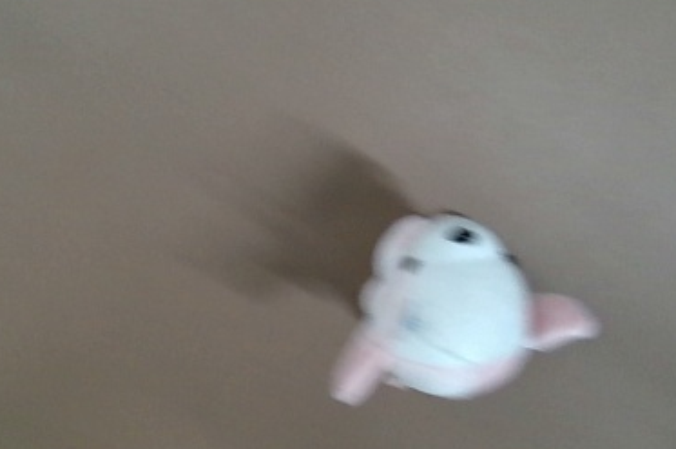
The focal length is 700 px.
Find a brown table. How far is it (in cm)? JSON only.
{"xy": [71, 71], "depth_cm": 49.4}
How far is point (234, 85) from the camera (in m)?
0.510
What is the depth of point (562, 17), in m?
0.519
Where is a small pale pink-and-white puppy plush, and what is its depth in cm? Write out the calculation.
Position in the image: (453, 312)
Endpoints: (458, 214), (467, 396)
Size in the image = sqrt((467 - 458)^2 + (396 - 214)^2) = 182 px
Actual size: about 12.0 cm
Depth = focal length * actual size / size in the image = 700 * 12.0 / 182 = 46.2 cm
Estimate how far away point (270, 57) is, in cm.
50.6
